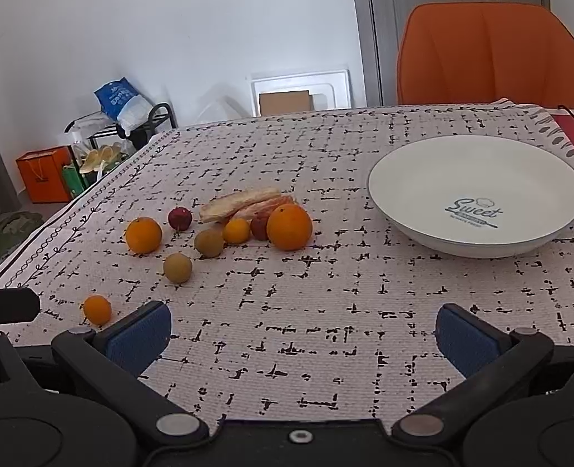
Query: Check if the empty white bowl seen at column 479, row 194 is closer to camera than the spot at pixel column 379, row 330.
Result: No.
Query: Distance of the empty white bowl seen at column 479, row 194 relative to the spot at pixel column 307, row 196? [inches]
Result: Around 7.2 in.
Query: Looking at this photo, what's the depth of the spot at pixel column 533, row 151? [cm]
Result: Around 37.5 cm.
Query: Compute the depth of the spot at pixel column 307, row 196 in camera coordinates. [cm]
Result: Around 45.3 cm.
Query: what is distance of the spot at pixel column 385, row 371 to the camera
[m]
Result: Around 0.248 m.
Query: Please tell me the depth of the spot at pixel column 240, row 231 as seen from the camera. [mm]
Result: Around 391 mm.
